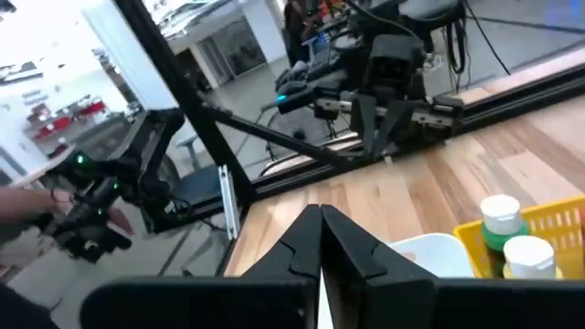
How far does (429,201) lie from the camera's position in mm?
429

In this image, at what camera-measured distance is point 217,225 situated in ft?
2.19

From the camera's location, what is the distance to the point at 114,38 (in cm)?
339.5

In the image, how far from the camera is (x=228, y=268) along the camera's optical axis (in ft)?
1.65

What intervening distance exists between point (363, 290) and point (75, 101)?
534.7 cm

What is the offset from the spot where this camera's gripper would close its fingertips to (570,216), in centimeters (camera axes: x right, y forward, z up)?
(24.7, 16.5, -2.8)

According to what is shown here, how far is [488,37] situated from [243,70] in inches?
135.55

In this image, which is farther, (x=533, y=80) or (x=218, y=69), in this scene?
(x=218, y=69)

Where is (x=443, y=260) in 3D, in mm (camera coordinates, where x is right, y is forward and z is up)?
(140, 275, -88)

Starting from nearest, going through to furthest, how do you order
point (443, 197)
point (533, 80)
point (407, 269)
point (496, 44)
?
point (407, 269) → point (443, 197) → point (533, 80) → point (496, 44)

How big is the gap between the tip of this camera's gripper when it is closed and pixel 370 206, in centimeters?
39.0

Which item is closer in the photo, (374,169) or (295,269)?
(295,269)

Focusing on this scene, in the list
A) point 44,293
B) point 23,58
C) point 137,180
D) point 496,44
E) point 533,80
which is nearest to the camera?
point 533,80

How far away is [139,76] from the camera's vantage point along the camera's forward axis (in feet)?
11.78

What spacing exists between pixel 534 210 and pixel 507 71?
286.0 centimetres

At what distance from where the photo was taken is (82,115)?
434.7 centimetres

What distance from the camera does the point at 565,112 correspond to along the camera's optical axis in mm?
458

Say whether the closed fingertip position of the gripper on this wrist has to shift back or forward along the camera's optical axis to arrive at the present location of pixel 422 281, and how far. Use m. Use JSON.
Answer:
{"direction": "back", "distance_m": 0.071}

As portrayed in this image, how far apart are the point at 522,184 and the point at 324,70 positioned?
33.47 inches

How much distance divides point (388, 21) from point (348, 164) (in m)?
0.28

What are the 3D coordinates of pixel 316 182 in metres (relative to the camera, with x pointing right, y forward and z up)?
(0.050, 0.619, -0.033)

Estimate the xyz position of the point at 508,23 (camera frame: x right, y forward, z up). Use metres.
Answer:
(2.539, 3.469, 1.682)

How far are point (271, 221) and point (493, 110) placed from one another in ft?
1.46

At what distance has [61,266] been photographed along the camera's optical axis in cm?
313.8

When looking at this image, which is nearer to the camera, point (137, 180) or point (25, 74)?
point (137, 180)

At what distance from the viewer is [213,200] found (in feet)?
2.37

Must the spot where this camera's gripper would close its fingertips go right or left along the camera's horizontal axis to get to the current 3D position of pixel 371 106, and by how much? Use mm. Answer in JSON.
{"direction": "right", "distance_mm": 85}
